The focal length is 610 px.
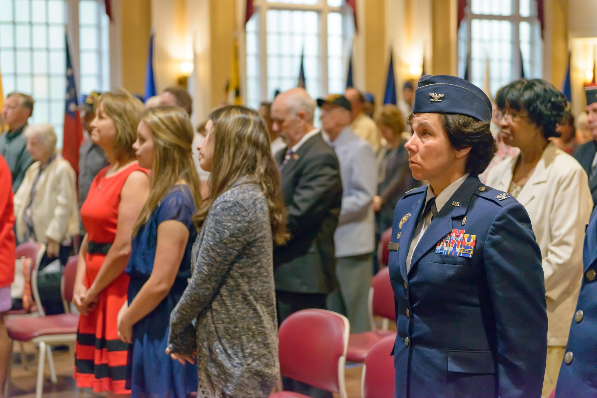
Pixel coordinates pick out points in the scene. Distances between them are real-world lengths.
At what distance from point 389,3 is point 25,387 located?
28.1 feet

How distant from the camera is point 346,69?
416 inches

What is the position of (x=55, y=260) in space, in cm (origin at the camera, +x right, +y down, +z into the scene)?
(-183, 47, 458)

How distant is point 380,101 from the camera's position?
1045cm

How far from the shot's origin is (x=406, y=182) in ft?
17.3

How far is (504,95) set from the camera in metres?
2.23

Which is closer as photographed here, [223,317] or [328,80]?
[223,317]

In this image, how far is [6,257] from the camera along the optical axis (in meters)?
2.91

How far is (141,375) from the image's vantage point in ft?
7.29

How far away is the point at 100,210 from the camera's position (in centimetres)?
253

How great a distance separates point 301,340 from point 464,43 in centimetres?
427

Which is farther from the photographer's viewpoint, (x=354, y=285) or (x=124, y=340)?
(x=354, y=285)

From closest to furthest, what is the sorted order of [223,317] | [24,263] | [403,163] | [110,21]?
[223,317] < [24,263] < [403,163] < [110,21]

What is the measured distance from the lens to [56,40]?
925 cm

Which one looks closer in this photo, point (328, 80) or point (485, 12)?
point (485, 12)

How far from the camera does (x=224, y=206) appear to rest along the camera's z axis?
184 centimetres

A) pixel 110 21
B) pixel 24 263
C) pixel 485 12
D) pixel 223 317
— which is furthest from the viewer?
pixel 110 21

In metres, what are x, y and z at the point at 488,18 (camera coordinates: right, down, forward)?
(1.20, -1.13, 3.82)

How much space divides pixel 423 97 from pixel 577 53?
38.1 inches

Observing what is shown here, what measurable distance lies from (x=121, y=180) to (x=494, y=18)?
2.56 meters

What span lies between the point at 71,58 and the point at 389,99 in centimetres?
433

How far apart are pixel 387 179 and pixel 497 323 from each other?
415cm

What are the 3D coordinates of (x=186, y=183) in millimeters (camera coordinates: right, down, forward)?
(-432, -61, 2342)
